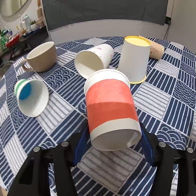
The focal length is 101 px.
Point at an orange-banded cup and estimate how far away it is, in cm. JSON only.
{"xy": [111, 108], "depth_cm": 9.6}
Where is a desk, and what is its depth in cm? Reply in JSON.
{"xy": [187, 94], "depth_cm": 21.5}
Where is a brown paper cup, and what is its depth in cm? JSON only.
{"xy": [156, 50], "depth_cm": 25.9}
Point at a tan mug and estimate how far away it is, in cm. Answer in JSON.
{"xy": [42, 57], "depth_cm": 20.8}
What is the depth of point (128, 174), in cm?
12.1
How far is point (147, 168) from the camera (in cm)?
12.5
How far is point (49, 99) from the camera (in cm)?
19.9
